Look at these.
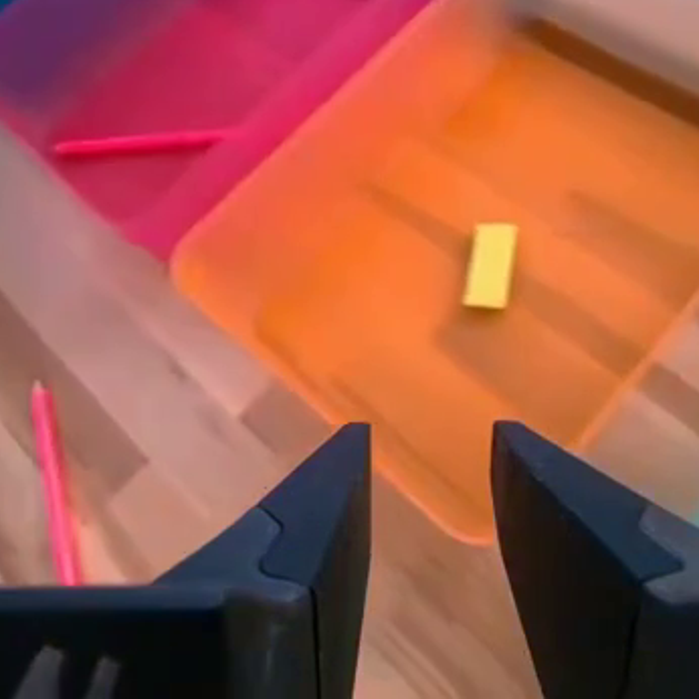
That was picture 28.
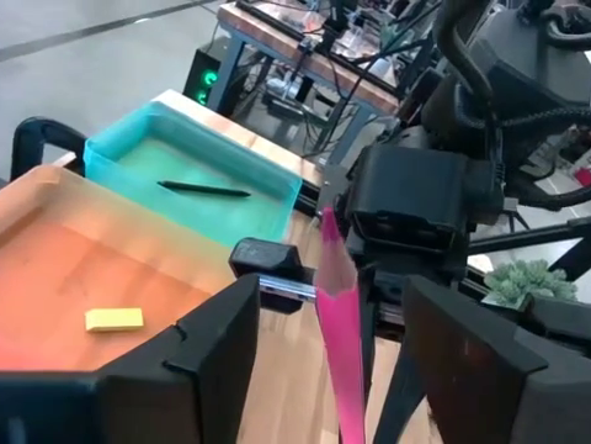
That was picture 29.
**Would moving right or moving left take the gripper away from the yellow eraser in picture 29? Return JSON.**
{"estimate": "right"}

